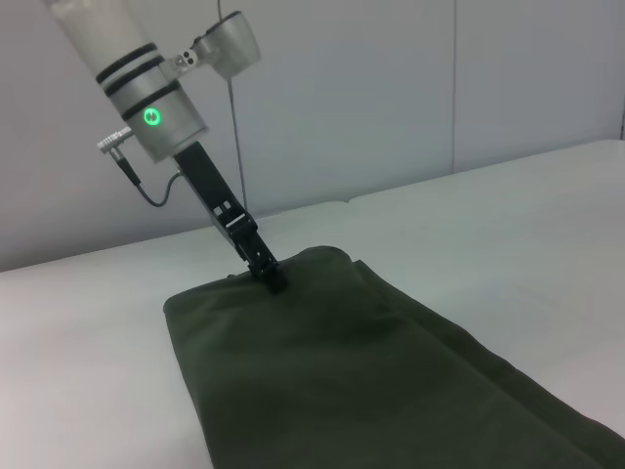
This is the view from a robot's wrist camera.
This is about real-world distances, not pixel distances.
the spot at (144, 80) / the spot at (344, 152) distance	50cm
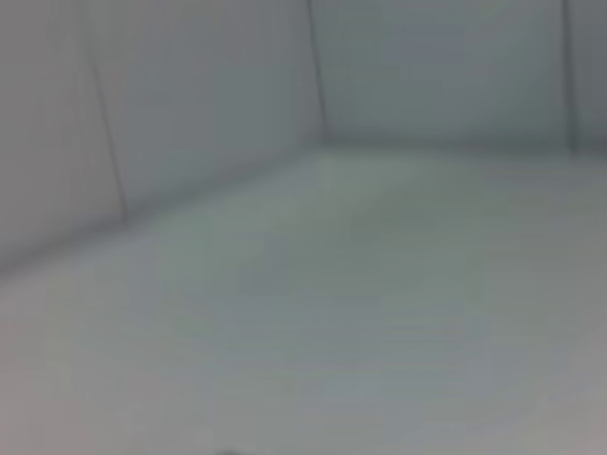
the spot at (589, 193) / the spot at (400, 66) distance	38cm
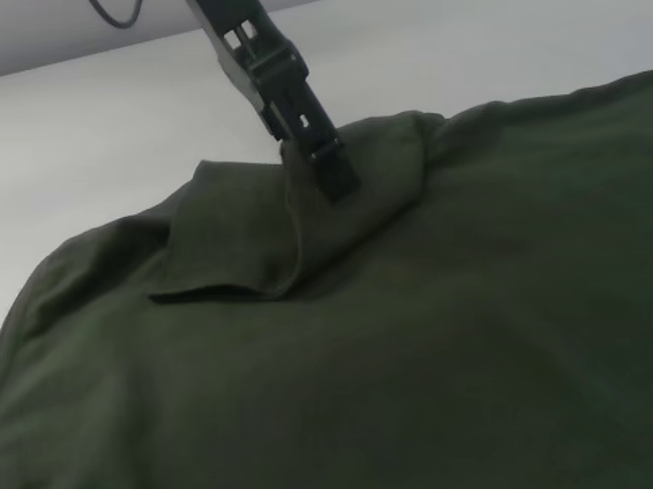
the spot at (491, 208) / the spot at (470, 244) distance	4cm
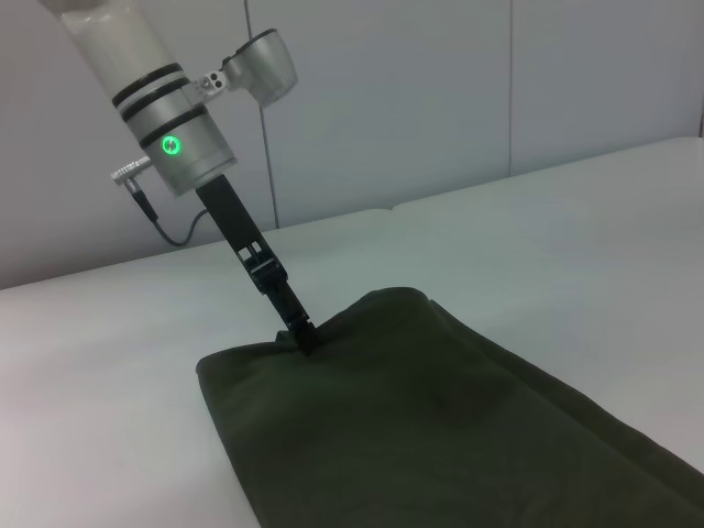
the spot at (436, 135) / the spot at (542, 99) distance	19cm
